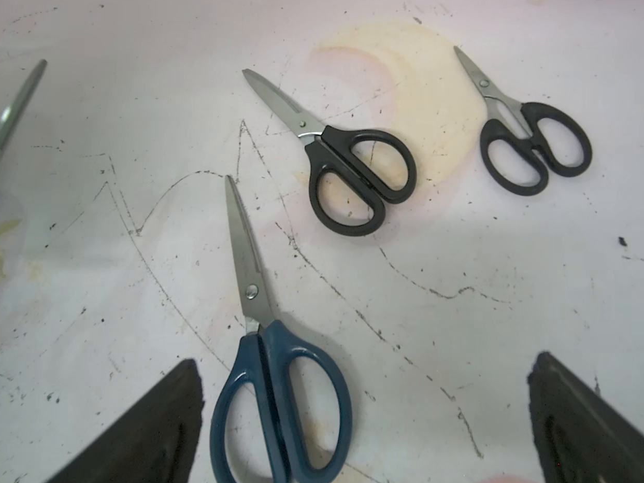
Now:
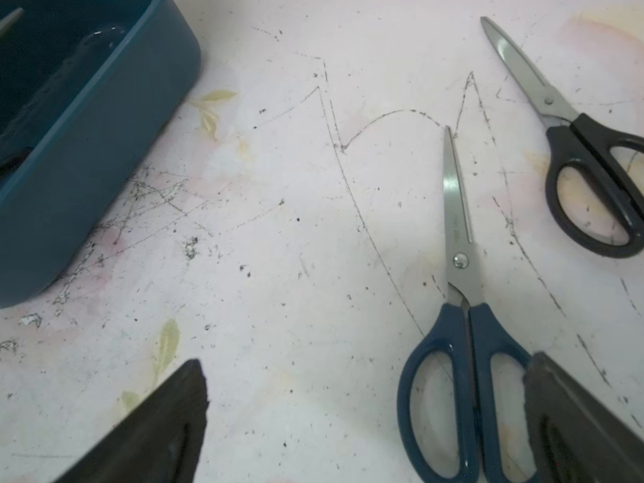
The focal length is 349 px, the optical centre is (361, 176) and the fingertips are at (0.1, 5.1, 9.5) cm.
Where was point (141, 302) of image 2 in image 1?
out of view
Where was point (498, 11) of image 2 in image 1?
[257, 61]
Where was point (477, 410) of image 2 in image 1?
[277, 421]
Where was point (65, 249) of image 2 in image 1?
out of view
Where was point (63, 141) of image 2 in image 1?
out of view
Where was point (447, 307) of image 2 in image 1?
[244, 338]
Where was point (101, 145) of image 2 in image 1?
out of view
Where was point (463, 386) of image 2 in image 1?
[262, 404]
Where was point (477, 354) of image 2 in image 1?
[272, 368]
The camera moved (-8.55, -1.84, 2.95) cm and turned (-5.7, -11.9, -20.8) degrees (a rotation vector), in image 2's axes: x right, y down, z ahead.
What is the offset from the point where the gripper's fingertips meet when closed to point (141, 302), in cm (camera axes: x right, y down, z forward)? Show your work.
In image 1: out of view, so can't triangulate
Depth ~ 21.1 cm
Right of the camera ~ -13.4 cm
Down from the camera ~ 7.1 cm
From the fingertips = (right, down, depth) - fingertips = (-13.4, 7.1, 21.1) - (0.1, 5.1, 9.5) = (-13.5, 2.0, 11.6) cm
If I closed now, would that point be between the fingertips? no
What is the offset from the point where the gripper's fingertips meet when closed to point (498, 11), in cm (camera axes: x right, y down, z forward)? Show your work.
In image 1: (257, 61)
Lens distortion: small
Without the rotation = (257, 61) rotated by (5.7, 11.9, 20.8) degrees = (382, 8)
Shift in x = 382 - 498 = -116 px
Pixels from centre = 382 - 361 = 21 px
Depth = (focal length * move right - pixels from centre * move ahead) / shift = (349 * (-8.55) - 21 * 2.95) / (-116) = (-2983.95 - 61.95) / (-116) = -3045.9 / (-116) = 26.3 cm
Right of the camera ~ 10.3 cm
Down from the camera ~ -11.5 cm
From the fingertips = (right, down, depth) - fingertips = (10.3, -11.5, 26.3) - (0.1, 5.1, 9.5) = (10.2, -16.6, 16.8) cm
If I closed now, would that point be between the fingertips? no
